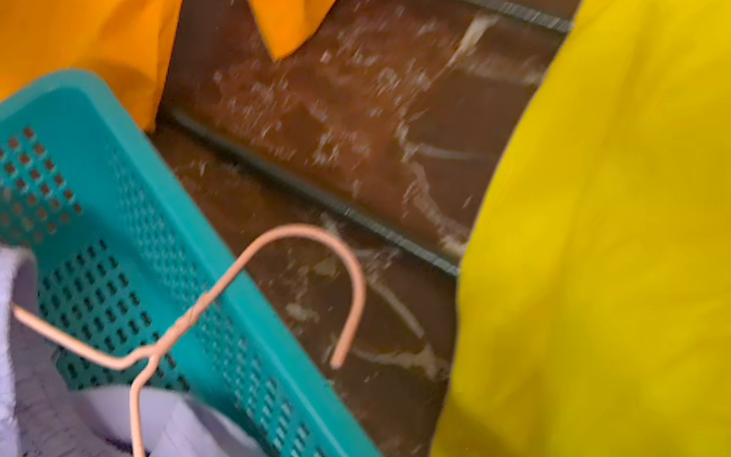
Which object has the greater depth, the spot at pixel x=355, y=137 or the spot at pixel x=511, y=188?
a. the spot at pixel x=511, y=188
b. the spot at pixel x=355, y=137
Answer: b.
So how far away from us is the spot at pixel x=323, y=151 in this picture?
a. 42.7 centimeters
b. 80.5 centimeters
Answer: a.
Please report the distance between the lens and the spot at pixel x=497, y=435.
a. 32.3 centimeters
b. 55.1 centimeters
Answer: a.
